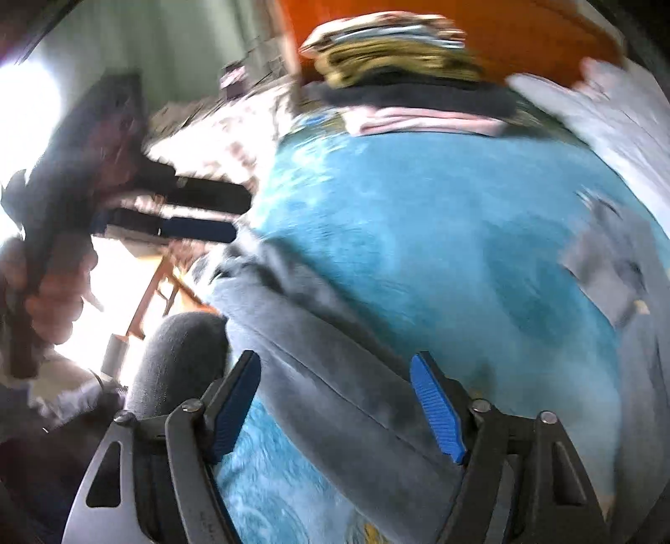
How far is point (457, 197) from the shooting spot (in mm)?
267

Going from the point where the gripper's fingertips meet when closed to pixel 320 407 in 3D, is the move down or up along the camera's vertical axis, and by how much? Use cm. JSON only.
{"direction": "down", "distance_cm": 3.7}

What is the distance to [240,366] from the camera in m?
0.093

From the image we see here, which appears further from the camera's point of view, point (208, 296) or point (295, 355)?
point (208, 296)

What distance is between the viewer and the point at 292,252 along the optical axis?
26.0 cm

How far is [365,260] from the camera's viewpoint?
9.24 inches

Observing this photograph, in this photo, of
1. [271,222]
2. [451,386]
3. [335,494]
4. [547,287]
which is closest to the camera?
[451,386]

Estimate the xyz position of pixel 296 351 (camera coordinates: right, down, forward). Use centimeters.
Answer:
(-2.4, 4.0, 15.7)

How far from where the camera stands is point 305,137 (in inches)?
17.04

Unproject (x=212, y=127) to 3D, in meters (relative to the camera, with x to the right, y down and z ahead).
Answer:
(-0.312, -0.410, 0.510)

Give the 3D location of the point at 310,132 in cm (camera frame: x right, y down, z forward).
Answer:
(-4.6, -30.6, 44.1)

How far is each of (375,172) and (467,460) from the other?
33.5 cm

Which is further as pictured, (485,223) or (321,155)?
(321,155)

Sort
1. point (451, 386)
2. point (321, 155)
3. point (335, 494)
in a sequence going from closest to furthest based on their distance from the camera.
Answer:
point (451, 386)
point (335, 494)
point (321, 155)

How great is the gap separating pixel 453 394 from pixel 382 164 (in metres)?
0.330

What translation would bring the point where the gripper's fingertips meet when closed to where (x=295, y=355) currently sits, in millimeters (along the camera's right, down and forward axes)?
(-25, 6, 26)

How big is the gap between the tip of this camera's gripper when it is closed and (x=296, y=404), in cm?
4.9

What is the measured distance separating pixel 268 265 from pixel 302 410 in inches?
5.06

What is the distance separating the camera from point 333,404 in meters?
0.143

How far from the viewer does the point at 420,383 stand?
0.101 meters

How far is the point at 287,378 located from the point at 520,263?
230 mm

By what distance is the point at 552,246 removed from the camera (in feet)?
0.672

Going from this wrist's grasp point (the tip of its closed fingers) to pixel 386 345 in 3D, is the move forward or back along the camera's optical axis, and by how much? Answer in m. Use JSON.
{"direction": "forward", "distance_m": 0.049}

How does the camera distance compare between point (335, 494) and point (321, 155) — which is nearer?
point (335, 494)

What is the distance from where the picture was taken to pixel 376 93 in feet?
1.069

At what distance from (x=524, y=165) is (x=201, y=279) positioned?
485mm

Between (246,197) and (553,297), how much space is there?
26.2 cm
